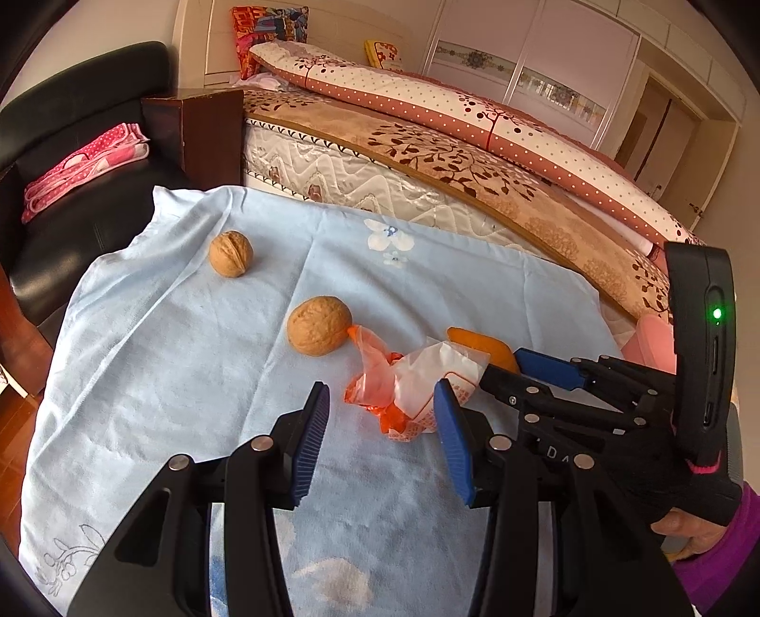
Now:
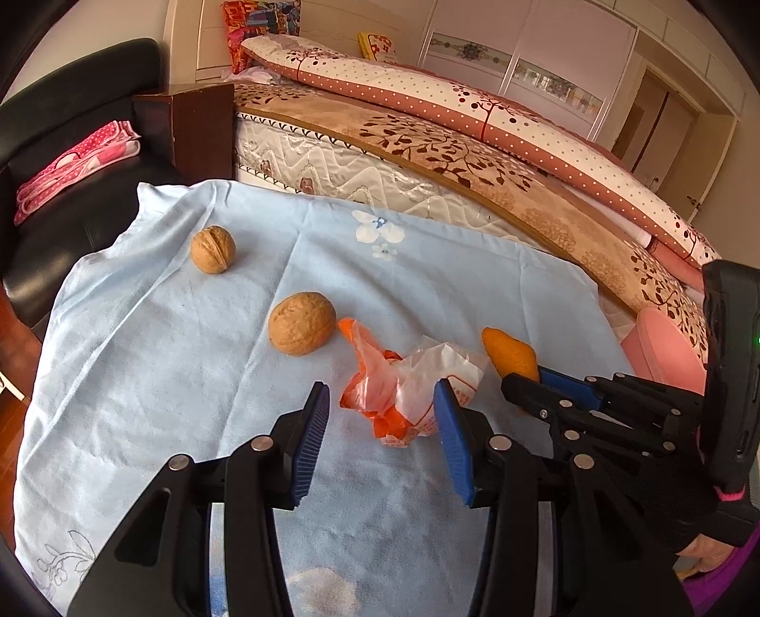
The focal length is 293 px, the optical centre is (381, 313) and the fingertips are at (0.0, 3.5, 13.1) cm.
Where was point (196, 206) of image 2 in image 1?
[212, 211]
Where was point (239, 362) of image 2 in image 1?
[258, 362]
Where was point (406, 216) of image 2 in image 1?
[414, 225]
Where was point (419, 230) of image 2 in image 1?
[427, 238]
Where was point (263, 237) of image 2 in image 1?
[278, 242]
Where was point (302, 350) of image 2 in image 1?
[321, 350]
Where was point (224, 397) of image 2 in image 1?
[243, 394]
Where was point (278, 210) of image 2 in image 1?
[292, 217]
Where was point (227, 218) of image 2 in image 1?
[243, 223]
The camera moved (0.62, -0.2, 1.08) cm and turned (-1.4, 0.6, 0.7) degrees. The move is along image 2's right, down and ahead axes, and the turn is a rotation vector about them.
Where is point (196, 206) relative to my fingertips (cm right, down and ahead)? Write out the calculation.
In image 1: (212, 211)
Lens distortion: too large to triangulate
Depth ~ 20.1 cm
Right of the camera ~ -15.7 cm
Down from the camera ~ -9.1 cm
From the fingertips = (right, down, depth) - fingertips = (-15.7, -9.1, 20.1) - (0.0, 3.5, 13.1) = (-15.7, -12.6, 7.0) cm
Between the fingers? no
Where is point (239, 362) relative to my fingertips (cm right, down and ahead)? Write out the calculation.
In image 1: (258, 362)
Lens distortion: too large to triangulate
Depth ~ 15.1 cm
Right of the camera ~ -8.0 cm
Down from the camera ~ 2.8 cm
From the fingertips = (right, down, depth) - fingertips = (-8.0, 2.8, 15.1) - (0.0, 3.5, 13.1) = (-8.0, -0.7, 2.0) cm
Between the fingers? no
